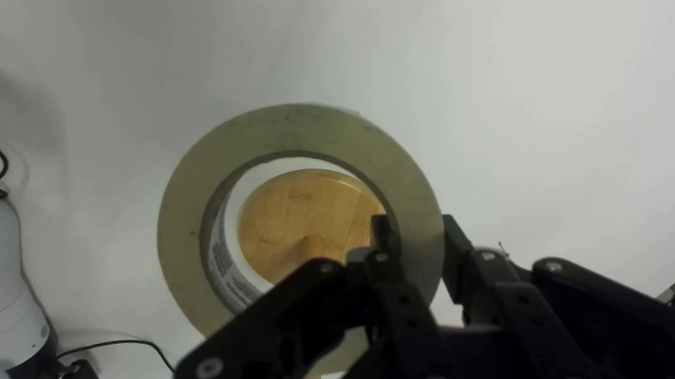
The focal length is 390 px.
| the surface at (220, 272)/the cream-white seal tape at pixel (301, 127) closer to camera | the cream-white seal tape at pixel (301, 127) |
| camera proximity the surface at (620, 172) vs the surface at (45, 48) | the surface at (45, 48) |
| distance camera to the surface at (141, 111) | 0.344 m |
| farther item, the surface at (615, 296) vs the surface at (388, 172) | the surface at (388, 172) |
